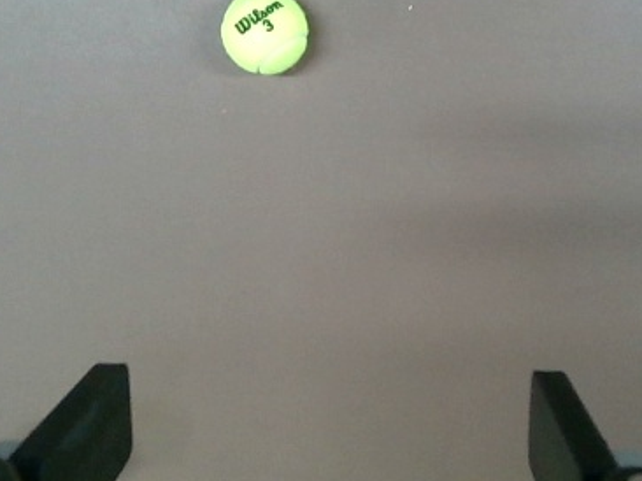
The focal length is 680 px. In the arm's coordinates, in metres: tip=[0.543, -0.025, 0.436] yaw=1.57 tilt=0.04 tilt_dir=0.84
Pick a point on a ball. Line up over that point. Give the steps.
Ball: pixel (265, 30)
Going straight down, the gripper lands at: (348, 165)
Error right in the picture ~ -0.060 m
Error up in the picture ~ 0.115 m
Picture right, in the arm's axes = (cos(yaw), sin(yaw)) = (cos(1.57), sin(1.57)) = (0.001, 1.000)
Picture up, in the arm's axes = (-sin(yaw), cos(yaw)) = (-1.000, 0.001)
Move = error right * picture right + error up * picture up = -0.060 * (0.001, 1.000) + 0.115 * (-1.000, 0.001) = (-0.115, -0.060) m
New position = tip + move = (0.543, -0.025) + (-0.115, -0.060) = (0.428, -0.085) m
Distance to move = sqrt((-0.115)**2 + (-0.060)**2) = 0.130 m
Already lined up (within 0.02 m)? 0.130 >= 0.02, so no
